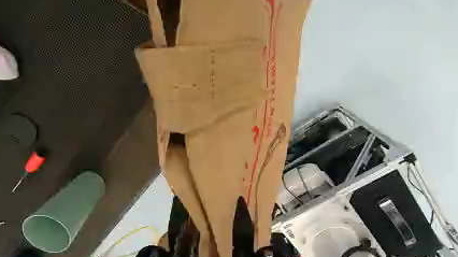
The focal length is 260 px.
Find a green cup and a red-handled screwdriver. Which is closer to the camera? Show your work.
Green cup: pixel (51, 230), depth: about 50.5 cm
Red-handled screwdriver: pixel (36, 160), depth: about 57.8 cm
Depths: 50.5 < 57.8
Answer: green cup
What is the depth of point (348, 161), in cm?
79.7
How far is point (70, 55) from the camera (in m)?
0.499
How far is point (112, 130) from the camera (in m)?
0.554
